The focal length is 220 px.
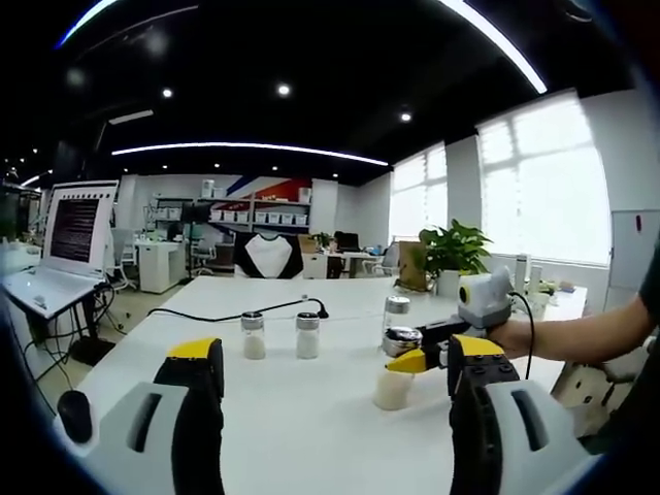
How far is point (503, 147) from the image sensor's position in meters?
1.845

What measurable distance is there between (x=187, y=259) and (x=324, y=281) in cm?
369.0

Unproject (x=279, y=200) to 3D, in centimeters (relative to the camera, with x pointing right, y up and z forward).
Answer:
(-137.6, 106.4, 499.6)

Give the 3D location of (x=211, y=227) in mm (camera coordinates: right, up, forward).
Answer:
(-2969, 417, 4509)

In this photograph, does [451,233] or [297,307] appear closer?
[297,307]

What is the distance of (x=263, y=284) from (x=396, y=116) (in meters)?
3.028

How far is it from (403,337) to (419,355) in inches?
1.44

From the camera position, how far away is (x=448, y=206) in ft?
9.203

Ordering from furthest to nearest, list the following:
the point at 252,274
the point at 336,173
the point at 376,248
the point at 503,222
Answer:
the point at 336,173 → the point at 376,248 → the point at 503,222 → the point at 252,274

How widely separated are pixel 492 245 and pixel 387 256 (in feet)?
4.892

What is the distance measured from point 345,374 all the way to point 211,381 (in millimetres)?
325

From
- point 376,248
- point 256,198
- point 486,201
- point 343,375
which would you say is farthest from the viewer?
point 256,198

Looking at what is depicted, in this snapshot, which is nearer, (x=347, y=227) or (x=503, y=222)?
(x=503, y=222)

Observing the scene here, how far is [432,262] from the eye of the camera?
952mm

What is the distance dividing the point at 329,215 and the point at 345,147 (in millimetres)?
1802

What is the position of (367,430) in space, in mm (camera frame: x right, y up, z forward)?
(38, -236, 198)

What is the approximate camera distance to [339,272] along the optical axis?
3.877 meters

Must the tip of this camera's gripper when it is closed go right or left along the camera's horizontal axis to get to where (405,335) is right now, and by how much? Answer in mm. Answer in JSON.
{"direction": "right", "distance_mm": 90}

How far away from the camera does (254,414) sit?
20.9 cm

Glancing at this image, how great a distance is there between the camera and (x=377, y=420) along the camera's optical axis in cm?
21.8

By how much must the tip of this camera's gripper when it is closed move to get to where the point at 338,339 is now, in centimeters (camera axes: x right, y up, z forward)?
(0.6, -17.6, 35.9)

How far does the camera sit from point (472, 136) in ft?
7.371

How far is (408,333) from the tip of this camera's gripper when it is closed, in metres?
0.174

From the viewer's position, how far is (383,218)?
468.1cm

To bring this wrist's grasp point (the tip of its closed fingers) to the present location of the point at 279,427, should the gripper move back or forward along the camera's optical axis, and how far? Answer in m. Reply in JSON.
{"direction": "forward", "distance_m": 0.070}

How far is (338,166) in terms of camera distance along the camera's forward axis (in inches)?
203.40

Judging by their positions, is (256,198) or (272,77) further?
(256,198)
